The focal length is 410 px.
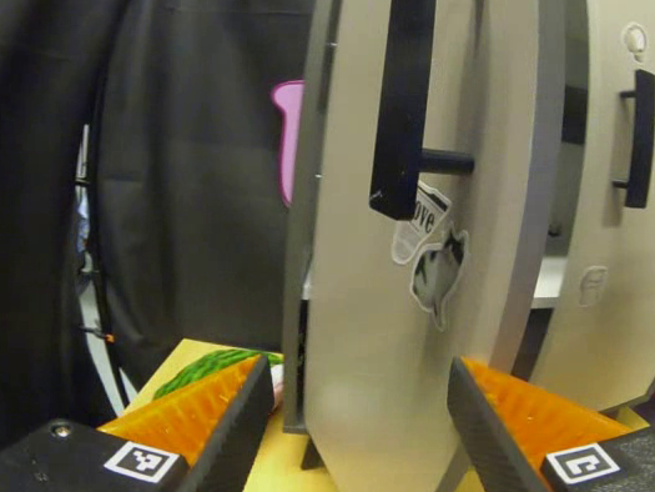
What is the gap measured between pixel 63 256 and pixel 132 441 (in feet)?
1.933

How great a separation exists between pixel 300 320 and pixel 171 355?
1.660 ft

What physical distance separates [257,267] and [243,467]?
2.125ft

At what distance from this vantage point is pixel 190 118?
2.109 ft

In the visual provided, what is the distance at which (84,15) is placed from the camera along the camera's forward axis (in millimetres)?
431

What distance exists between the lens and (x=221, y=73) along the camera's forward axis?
0.613 m

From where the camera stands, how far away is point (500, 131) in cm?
12.5

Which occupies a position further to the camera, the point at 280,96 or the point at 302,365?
the point at 280,96

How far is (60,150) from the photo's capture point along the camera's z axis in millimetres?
488

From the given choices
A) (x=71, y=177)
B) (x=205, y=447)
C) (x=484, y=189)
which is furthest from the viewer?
(x=71, y=177)

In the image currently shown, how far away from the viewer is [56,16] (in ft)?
1.267

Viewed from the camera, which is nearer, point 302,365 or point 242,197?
point 302,365

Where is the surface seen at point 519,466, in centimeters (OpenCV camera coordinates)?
(4.3, 6.3, 7.5)

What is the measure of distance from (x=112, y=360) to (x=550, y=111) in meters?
0.868

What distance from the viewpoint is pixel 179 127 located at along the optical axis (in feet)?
2.128

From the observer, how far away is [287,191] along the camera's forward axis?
68.6 cm

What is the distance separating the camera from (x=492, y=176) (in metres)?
0.132

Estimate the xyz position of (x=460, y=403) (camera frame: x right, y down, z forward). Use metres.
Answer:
(0.046, 0.066, 0.129)

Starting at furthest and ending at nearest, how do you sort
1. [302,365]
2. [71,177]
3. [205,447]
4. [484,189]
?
[71,177] > [302,365] > [484,189] > [205,447]

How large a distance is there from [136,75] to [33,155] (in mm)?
243

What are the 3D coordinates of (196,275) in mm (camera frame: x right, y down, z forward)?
(-259, 71, 761)

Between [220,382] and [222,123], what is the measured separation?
0.612 m

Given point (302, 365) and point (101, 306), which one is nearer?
point (302, 365)
